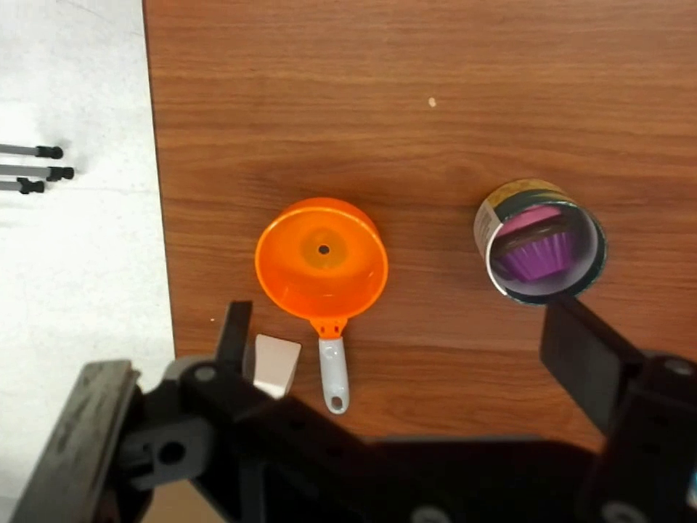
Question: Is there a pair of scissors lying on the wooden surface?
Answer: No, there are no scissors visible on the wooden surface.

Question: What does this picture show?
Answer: A view past black gripper jaws of a wood-grain surface holding an orange funnel-like item with a pale handle, an open can with a toy-like purple cupcake inside, and a small pale block.

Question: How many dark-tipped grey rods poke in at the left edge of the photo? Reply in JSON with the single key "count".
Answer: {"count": 3}

Question: Need to know how much deeper the spot located at 276,363 is than the surface at 499,459.
Answer: 29.1cm

